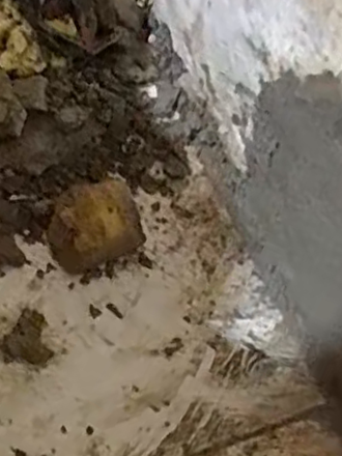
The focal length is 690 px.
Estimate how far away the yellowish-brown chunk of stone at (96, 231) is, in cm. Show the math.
Endpoints: (47, 242), (137, 207)
Real size ≈ 8.5 cm
Size in the image = √((137 − 47)² + (242 − 207)²) = 97 px
Depth = focal length × real size / size in the image = 690 × 8.5 / 97 = 60.5 cm
